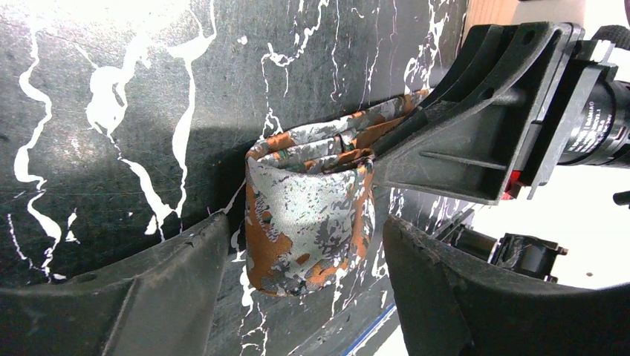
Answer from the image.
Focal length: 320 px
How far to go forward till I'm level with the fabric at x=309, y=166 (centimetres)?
3.2 centimetres
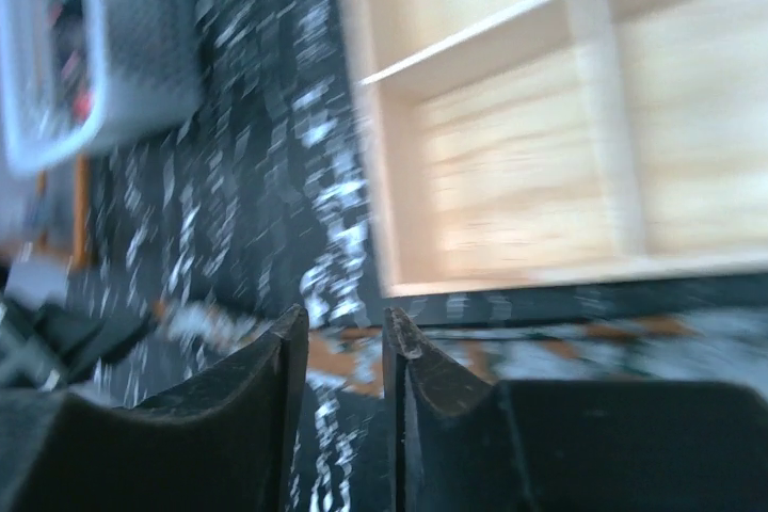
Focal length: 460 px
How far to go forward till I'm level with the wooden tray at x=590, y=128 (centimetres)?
10.0 centimetres
